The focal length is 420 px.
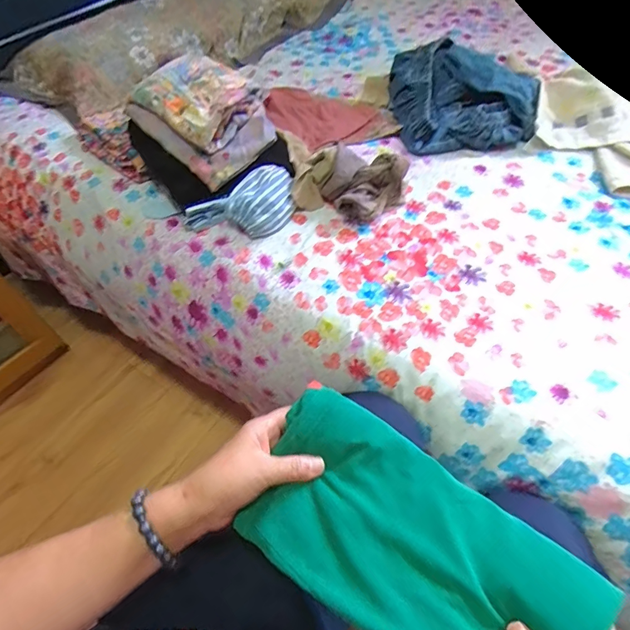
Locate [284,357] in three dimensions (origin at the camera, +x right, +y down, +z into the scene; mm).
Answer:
(-46, 65, 638)

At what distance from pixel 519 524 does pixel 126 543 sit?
0.312m

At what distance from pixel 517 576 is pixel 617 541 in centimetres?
23.5

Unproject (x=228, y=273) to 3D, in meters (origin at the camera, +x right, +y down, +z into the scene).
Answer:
(-0.138, -0.066, 0.666)

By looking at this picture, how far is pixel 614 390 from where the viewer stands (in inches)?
19.43

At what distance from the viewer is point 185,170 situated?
2.278 ft

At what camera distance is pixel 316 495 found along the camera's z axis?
1.192 ft

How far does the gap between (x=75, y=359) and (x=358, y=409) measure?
1048mm

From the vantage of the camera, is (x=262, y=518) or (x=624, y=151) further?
(x=624, y=151)

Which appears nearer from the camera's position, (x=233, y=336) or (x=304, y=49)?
(x=233, y=336)

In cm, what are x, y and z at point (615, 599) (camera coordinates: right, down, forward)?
(20.0, 19.0, 27.8)

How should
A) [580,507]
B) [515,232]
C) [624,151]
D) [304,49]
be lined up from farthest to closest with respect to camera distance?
[304,49]
[624,151]
[515,232]
[580,507]

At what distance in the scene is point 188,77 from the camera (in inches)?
26.71

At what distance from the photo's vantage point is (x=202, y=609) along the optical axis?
15.30 inches

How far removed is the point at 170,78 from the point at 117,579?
2.276 ft

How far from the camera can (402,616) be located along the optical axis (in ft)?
0.982

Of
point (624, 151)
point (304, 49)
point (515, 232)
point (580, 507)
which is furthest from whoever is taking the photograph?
point (304, 49)

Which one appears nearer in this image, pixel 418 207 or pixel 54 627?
pixel 54 627

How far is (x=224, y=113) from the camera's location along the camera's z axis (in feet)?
2.130

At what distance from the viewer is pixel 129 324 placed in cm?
97.3

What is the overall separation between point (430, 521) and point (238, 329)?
0.418m

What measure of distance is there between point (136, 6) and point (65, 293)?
0.683 m

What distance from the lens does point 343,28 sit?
3.538 ft
